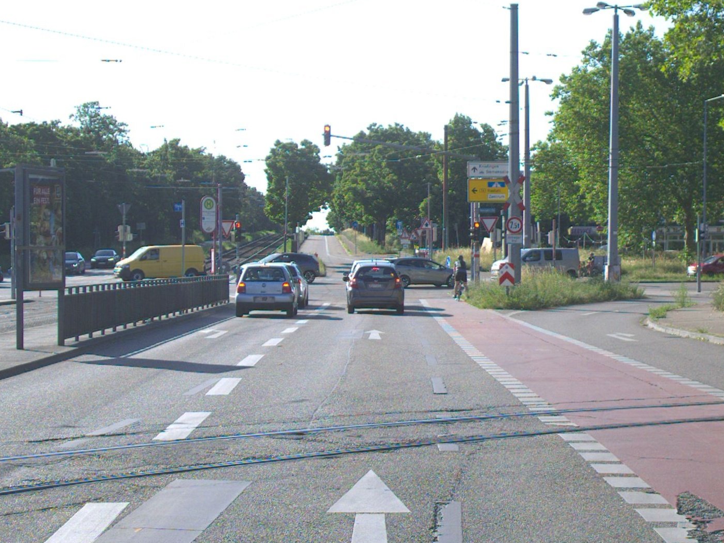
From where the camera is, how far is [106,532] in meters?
9.68

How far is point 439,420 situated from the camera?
16.0 m

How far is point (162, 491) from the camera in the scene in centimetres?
1133

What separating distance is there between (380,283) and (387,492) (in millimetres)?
40875

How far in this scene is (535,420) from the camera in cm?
1605

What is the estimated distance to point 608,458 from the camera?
13089 mm

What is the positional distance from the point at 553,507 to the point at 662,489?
1139 millimetres

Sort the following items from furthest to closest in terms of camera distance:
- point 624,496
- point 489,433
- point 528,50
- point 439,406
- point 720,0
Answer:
1. point 528,50
2. point 720,0
3. point 439,406
4. point 489,433
5. point 624,496

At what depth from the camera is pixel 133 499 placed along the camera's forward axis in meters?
10.9

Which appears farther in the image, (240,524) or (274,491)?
(274,491)

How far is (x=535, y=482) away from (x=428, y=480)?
2.34ft

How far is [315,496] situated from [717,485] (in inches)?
104

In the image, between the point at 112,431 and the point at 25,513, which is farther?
the point at 112,431

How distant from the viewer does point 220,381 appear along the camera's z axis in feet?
70.5

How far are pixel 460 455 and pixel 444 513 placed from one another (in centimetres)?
293

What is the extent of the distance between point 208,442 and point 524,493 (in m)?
3.85

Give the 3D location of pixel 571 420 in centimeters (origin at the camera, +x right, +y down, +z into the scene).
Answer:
(190, 134, 1604)

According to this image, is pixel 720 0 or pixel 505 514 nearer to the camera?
pixel 505 514

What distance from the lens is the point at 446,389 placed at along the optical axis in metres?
20.2

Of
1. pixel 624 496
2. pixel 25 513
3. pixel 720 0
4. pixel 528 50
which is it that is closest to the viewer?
pixel 25 513

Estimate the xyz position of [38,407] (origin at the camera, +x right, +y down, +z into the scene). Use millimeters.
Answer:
(-3203, 1341, 17664)

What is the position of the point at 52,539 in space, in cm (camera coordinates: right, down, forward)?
(-164, 141, 942)

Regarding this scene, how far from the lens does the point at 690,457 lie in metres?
13.1
